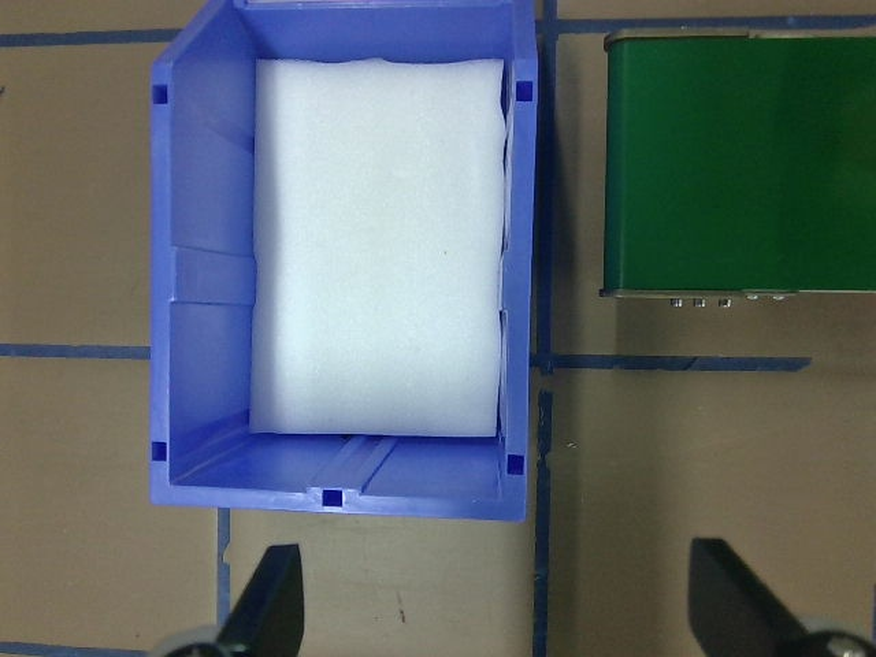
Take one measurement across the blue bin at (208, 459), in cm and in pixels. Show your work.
Actual size ≈ 19.8 cm
Edge pixels: (153, 258), (530, 260)
Apparent size = √((530 - 153)² + (260 - 258)²) = 377 px
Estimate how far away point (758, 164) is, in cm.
36.9
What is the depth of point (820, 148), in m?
0.37
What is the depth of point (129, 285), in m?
0.48
